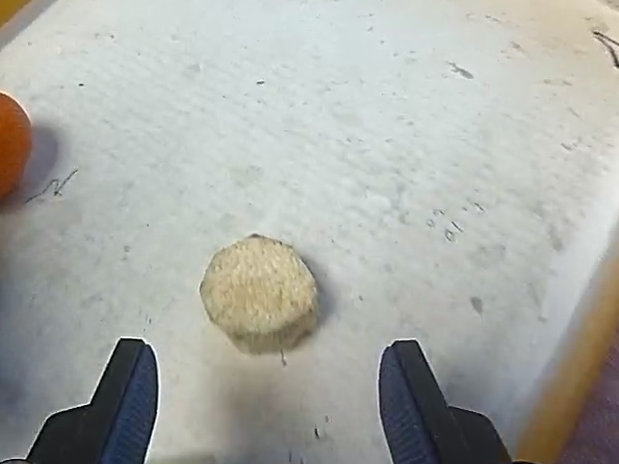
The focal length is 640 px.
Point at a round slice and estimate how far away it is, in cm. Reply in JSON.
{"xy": [261, 293], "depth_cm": 15.2}
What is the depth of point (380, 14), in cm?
22.0
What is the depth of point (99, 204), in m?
0.191
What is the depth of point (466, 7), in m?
0.217
